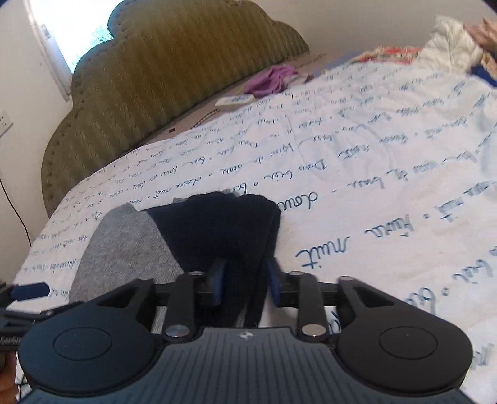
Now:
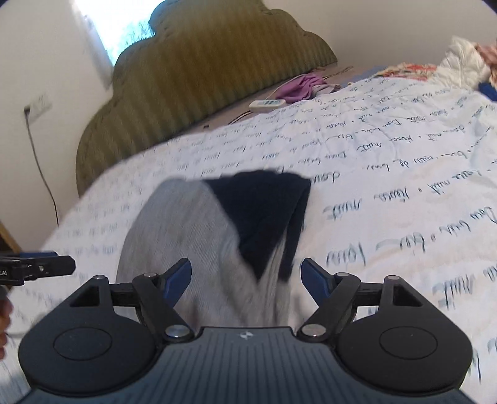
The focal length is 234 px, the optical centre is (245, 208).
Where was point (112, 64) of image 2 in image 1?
[71, 73]
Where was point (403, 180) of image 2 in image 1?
[404, 203]
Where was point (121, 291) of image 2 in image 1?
on the gripper
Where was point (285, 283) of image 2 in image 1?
hidden
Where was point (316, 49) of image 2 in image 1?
[286, 38]
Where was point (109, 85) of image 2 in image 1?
[69, 96]
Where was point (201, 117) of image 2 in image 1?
[167, 120]
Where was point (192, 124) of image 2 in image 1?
[158, 129]
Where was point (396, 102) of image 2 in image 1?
[381, 91]
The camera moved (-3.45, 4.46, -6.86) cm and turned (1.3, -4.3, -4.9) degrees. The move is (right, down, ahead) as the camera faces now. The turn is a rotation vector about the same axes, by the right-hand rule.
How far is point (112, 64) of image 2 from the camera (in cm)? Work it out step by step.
Same point in image 1: (71, 73)
Lens distortion: too large to triangulate
Estimated depth ~ 84.9 cm
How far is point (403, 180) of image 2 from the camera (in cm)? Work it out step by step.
Same point in image 1: (404, 203)
Lens distortion: too large to triangulate
Estimated depth ~ 23.4 cm
